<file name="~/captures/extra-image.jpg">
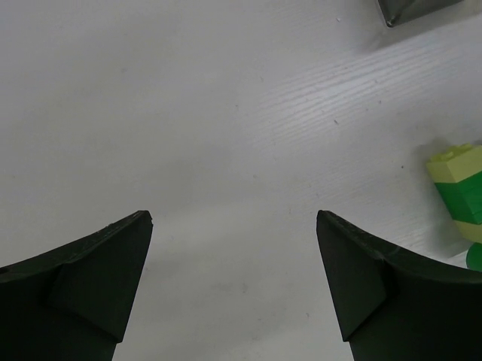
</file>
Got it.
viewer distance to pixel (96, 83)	0.29 metres
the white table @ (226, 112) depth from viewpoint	0.28 metres
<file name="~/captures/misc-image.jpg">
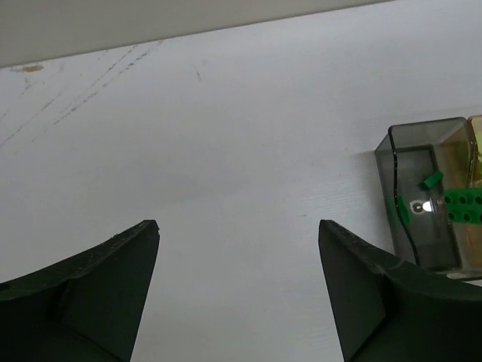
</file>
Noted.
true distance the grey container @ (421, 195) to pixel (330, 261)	0.30 metres
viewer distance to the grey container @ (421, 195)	0.37 metres
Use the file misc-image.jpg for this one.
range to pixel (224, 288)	0.37 metres
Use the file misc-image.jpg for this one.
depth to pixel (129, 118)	0.43 metres
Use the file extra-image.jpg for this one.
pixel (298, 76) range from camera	0.27 metres
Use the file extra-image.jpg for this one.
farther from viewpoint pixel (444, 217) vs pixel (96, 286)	pixel (444, 217)
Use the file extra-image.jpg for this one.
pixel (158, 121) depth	0.28 metres
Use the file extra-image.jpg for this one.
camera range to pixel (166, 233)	0.28 metres
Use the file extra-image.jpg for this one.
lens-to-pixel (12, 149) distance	0.29 metres
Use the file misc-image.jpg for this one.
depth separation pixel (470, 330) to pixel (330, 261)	0.08 metres
